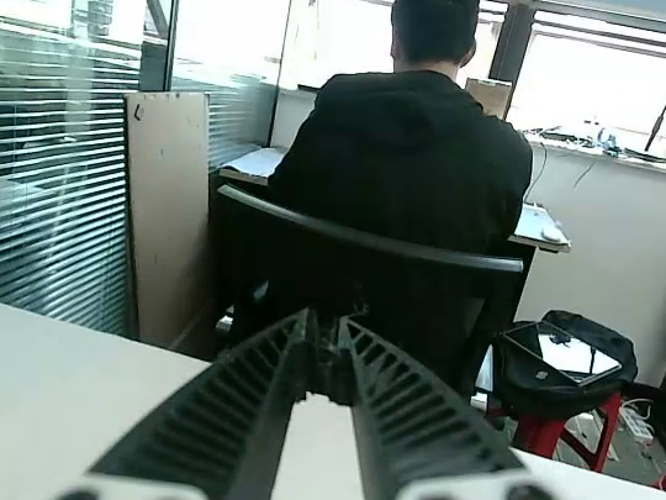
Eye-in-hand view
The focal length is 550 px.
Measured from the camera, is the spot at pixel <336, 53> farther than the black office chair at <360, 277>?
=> yes
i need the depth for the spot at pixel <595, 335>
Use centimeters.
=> 171.2 cm
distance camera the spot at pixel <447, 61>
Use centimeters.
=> 106.4 cm
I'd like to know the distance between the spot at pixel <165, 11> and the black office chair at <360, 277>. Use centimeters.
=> 100.8 cm
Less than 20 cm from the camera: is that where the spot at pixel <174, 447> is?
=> yes
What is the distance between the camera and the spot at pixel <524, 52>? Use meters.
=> 2.173 m
